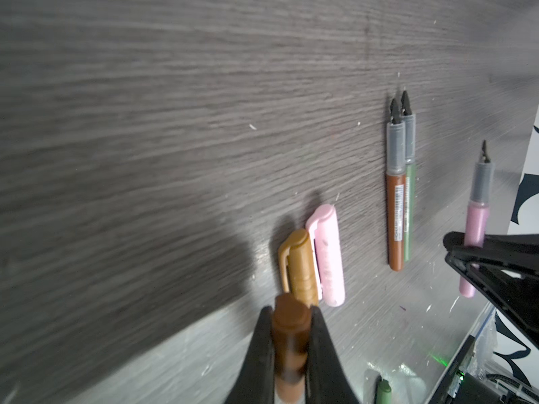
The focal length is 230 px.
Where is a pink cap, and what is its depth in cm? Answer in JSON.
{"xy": [321, 225], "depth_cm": 11.2}
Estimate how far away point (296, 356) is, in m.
0.071
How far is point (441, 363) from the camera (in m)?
0.373
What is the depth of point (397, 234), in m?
0.166
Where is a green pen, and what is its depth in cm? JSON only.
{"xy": [409, 116], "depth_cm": 14.0}
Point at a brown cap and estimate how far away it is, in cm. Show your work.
Location: (292, 314)
Edges: (274, 346), (307, 350)
Apparent size = √((307 - 274)² + (350 - 346)²) = 33 px
Physical size ≈ 1.1 cm
Depth = focal length · physical size / apparent size = 230 · 1.1 / 33 = 7.7 cm
